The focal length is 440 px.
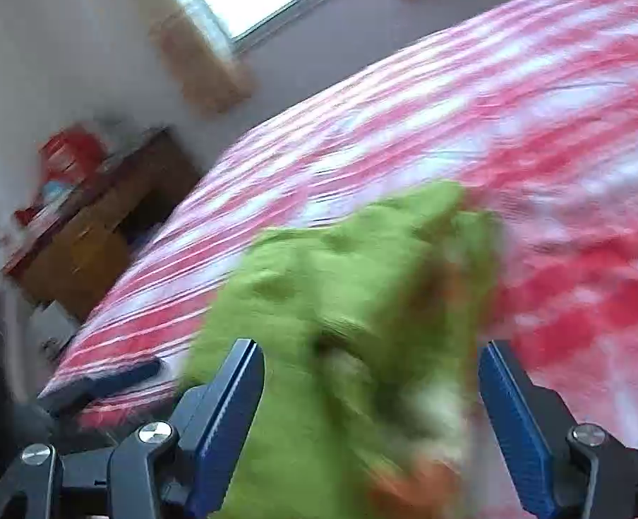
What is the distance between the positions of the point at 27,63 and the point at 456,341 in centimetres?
312.2

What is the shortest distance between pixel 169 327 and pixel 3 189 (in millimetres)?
2215

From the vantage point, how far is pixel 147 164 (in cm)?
225.5

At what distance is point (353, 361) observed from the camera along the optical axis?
0.204m

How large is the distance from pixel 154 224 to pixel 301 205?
200.9cm

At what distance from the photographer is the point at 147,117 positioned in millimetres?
2474

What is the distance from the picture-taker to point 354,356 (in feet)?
0.673

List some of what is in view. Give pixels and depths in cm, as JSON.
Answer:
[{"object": "orange-striped cuff", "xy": [420, 482], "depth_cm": 15.3}]

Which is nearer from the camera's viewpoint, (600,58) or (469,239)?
(469,239)

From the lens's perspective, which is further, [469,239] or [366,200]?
[366,200]

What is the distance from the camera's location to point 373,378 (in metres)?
0.204

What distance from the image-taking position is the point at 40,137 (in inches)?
87.24

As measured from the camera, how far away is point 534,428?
0.077m

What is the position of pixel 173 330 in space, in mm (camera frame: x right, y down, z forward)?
(-171, 84, 485)

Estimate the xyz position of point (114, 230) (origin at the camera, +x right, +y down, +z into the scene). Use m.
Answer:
(-1.013, -0.129, 1.966)

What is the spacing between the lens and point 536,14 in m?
0.722

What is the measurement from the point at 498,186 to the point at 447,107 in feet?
0.855

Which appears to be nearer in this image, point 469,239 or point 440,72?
point 469,239
